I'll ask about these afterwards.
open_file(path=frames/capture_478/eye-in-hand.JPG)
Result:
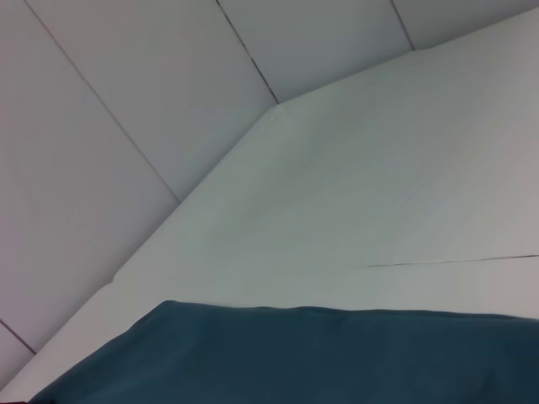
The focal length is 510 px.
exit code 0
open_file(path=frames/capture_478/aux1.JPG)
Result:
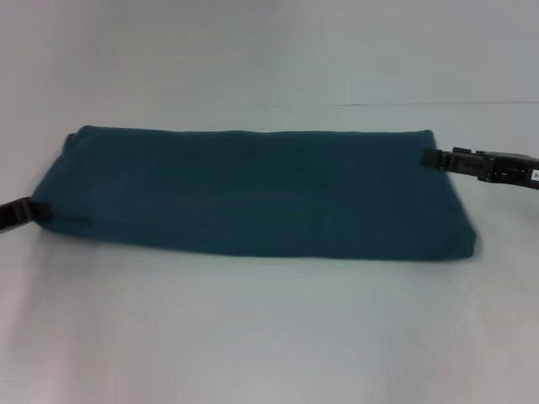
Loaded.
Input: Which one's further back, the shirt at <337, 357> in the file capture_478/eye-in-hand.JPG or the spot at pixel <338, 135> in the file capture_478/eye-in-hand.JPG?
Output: The spot at pixel <338, 135> in the file capture_478/eye-in-hand.JPG lies farther out.
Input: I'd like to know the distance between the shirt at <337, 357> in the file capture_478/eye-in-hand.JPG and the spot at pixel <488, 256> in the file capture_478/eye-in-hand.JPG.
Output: approx 6 inches
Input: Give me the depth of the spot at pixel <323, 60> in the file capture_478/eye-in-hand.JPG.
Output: Roughly 43 inches from the viewpoint.
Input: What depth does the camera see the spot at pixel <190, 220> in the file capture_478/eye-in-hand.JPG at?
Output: Approximately 36 inches.
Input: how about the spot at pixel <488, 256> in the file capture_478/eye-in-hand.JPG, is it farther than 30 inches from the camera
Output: No
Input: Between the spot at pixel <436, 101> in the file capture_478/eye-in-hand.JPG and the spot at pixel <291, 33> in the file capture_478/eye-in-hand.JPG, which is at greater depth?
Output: That would be the spot at pixel <291, 33> in the file capture_478/eye-in-hand.JPG.
